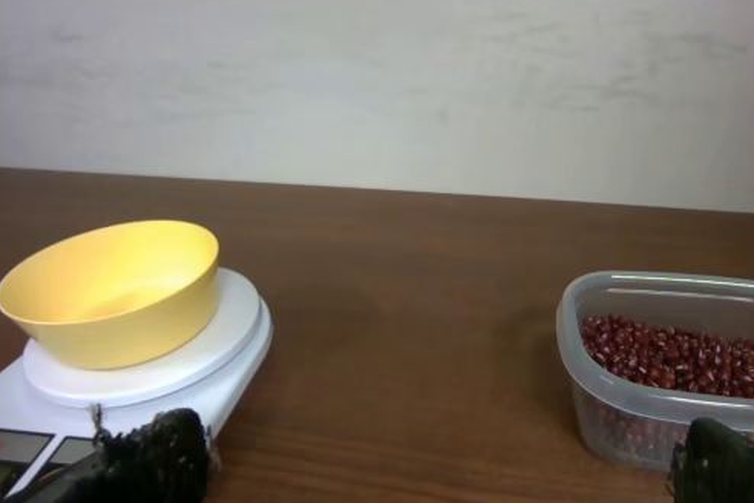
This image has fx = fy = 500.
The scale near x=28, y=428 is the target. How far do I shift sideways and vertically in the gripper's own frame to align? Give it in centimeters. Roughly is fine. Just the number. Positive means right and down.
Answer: [-24, 13]
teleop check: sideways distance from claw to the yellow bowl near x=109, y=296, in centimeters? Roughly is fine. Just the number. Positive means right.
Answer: -24
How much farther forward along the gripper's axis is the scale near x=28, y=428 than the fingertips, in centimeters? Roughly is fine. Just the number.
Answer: 14
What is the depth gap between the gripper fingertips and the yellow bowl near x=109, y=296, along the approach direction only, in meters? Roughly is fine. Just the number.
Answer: 0.23
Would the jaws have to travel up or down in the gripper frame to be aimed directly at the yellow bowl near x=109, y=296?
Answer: down
